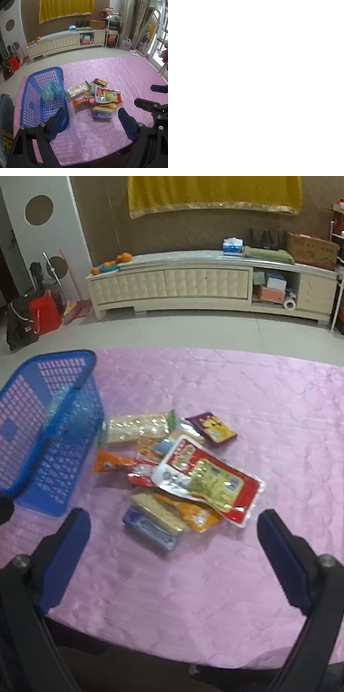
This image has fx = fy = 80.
Compute the depth of pixel (142, 95) in camera coordinates. (in mm)
I'd say 352 mm.

How far into the scene is the blue plastic basket at (29, 90), counting from the camera (mm)?
286 mm or so.

What is the Euclidean distance between pixel (47, 94) and the pale blue crinkly packet at (51, 91) (mm)?
About 26 mm, straight-line.

What's the distance between the dark maroon packet at (99, 82) and the orange sachet at (79, 102) (mm)?
My estimate is 159 mm.

Say the depth of the orange sachet at (79, 102). (in mm)
320 mm.

Depth estimate for the green label at (107, 95), please. (in mm)
Approximately 354 mm.

The green label at (107, 95) is how far from pixel (142, 95) (mm)?
Straight line: 217 mm.

